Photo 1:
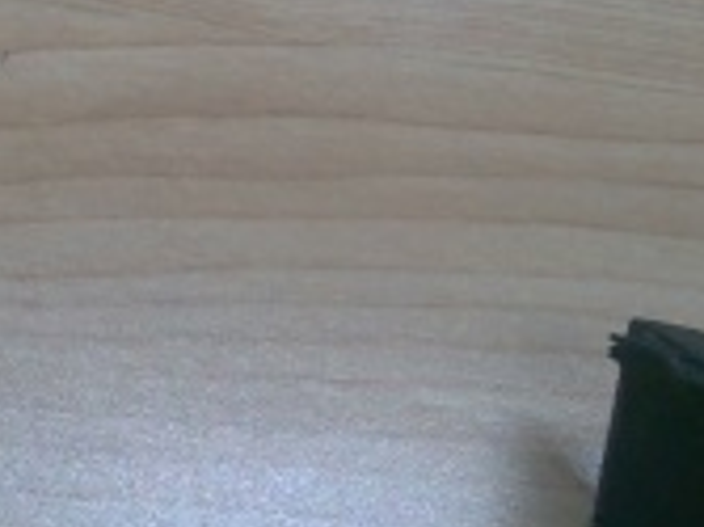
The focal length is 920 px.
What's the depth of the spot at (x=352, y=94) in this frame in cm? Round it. 14 centimeters, roughly.
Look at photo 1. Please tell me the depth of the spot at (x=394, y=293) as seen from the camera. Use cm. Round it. 12 centimeters or so.
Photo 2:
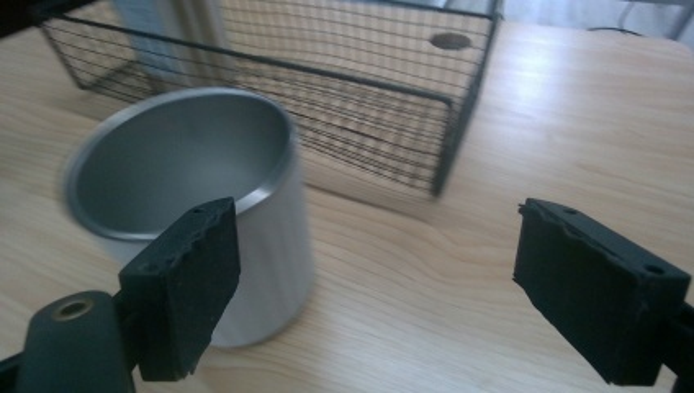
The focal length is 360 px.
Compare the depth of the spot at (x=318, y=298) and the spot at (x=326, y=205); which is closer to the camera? The spot at (x=318, y=298) is nearer.
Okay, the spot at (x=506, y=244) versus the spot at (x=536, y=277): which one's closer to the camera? Going with the spot at (x=536, y=277).
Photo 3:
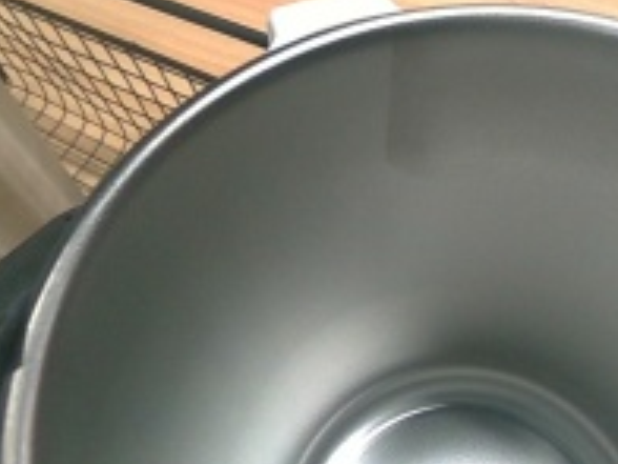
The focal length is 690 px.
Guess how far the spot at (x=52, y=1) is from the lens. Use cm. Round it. The depth is 40 centimeters.
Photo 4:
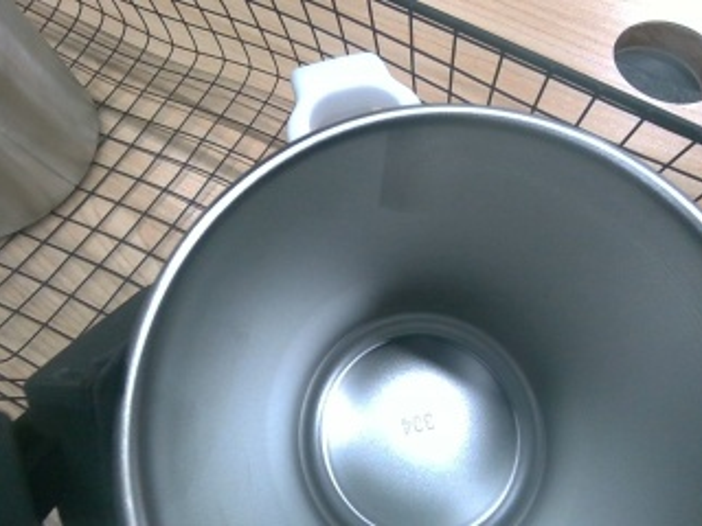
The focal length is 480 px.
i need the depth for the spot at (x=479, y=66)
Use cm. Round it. About 21 centimeters from the camera.
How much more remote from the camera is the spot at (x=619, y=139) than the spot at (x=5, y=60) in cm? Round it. The spot at (x=619, y=139) is 3 centimeters farther back.
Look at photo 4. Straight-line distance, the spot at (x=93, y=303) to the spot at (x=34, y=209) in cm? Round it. I'd say 4 centimeters.
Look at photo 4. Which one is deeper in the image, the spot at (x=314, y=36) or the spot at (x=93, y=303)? The spot at (x=314, y=36) sits farther back.
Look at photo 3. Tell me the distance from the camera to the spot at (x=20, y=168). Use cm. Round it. 22 centimeters from the camera.
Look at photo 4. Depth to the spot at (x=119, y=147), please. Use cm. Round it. The depth is 21 centimeters.
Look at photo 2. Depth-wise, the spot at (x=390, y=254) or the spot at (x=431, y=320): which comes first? Pretty sure it's the spot at (x=431, y=320).
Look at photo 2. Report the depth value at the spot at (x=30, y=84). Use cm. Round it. Maybe 39 centimeters.
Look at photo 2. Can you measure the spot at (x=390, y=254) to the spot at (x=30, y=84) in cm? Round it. Somewhere around 44 centimeters.
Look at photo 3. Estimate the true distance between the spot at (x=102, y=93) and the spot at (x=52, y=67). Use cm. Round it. That's roughly 3 centimeters.
